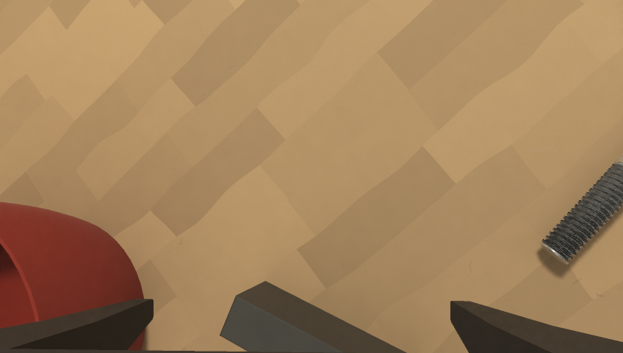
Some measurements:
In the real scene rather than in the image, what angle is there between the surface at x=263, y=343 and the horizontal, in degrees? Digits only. 0
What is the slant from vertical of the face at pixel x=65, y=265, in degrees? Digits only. 3
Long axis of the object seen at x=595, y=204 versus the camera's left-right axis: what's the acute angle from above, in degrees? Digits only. 49
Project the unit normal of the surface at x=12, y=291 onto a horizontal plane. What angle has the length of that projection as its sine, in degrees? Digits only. 0
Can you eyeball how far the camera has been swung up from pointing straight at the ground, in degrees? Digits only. 15
